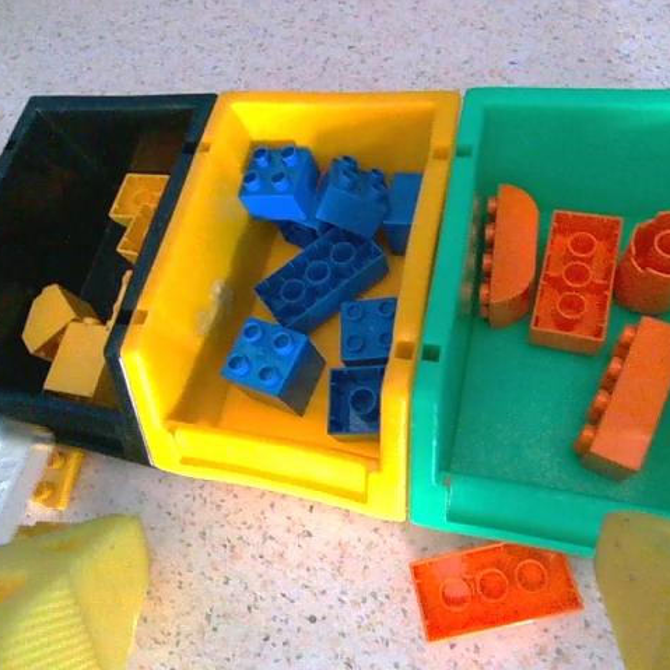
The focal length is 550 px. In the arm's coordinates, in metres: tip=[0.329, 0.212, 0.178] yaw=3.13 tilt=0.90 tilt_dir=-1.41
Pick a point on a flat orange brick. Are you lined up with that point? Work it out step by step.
Flat orange brick: at (494, 589)
Going straight down, the gripper lands at: (448, 568)
Error right in the picture ~ 0.019 m
Error up in the picture ~ -0.009 m
Picture right, in the arm's axes = (cos(yaw), sin(yaw)) = (cos(3.13), sin(3.13)) = (-1.000, 0.012)
Picture up, in the arm's axes = (-sin(yaw), cos(yaw)) = (-0.012, -1.000)
Move = error right * picture right + error up * picture up = 0.019 * (-1.000, 0.012) + (-0.009) * (-0.012, -1.000) = (-0.019, 0.009) m
Goal = tip + move = (0.329, 0.212) + (-0.019, 0.009) = (0.310, 0.221) m
Length of the move = sqrt((-0.019)**2 + 0.009**2) = 0.021 m
Lined up (within 0.02 m)? 0.021 >= 0.02, so no
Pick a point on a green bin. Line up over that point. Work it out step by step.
Green bin: at (613, 104)
Going straight down, the gripper lands at: (448, 568)
Error right in the picture ~ 0.084 m
Error up in the picture ~ 0.168 m
Picture right, in the arm's axes = (cos(yaw), sin(yaw)) = (cos(3.13), sin(3.13)) = (-1.000, 0.012)
Picture up, in the arm's axes = (-sin(yaw), cos(yaw)) = (-0.012, -1.000)
Move = error right * picture right + error up * picture up = 0.084 * (-1.000, 0.012) + 0.168 * (-0.012, -1.000) = (-0.086, -0.167) m
Goal = tip + move = (0.329, 0.212) + (-0.086, -0.167) = (0.243, 0.045) m
Length of the move = sqrt((-0.086)**2 + (-0.167)**2) = 0.188 m
Already lined up (within 0.02 m)? 0.188 >= 0.02, so no
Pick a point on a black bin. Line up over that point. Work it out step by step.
Black bin: at (109, 108)
Going straight down, the gripper lands at: (448, 568)
Error right in the picture ~ -0.155 m
Error up in the picture ~ 0.222 m
Picture right, in the arm's axes = (cos(yaw), sin(yaw)) = (cos(3.13), sin(3.13)) = (-1.000, 0.012)
Picture up, in the arm's axes = (-sin(yaw), cos(yaw)) = (-0.012, -1.000)
Move = error right * picture right + error up * picture up = -0.155 * (-1.000, 0.012) + 0.222 * (-0.012, -1.000) = (0.152, -0.224) m
Goal = tip + move = (0.329, 0.212) + (0.152, -0.224) = (0.481, -0.012) m
Length of the move = sqrt(0.152**2 + (-0.224)**2) = 0.271 m
Already lined up (within 0.02 m)? 0.271 >= 0.02, so no
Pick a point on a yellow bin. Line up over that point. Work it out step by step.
Yellow bin: at (333, 104)
Going straight down, the gripper lands at: (448, 568)
Error right in the picture ~ -0.031 m
Error up in the picture ~ 0.195 m
Picture right, in the arm's axes = (cos(yaw), sin(yaw)) = (cos(3.13), sin(3.13)) = (-1.000, 0.012)
Picture up, in the arm's axes = (-sin(yaw), cos(yaw)) = (-0.012, -1.000)
Move = error right * picture right + error up * picture up = -0.031 * (-1.000, 0.012) + 0.195 * (-0.012, -1.000) = (0.029, -0.195) m
Goal = tip + move = (0.329, 0.212) + (0.029, -0.195) = (0.358, 0.017) m
Length of the move = sqrt(0.029**2 + (-0.195)**2) = 0.197 m
Already lined up (within 0.02 m)? 0.197 >= 0.02, so no
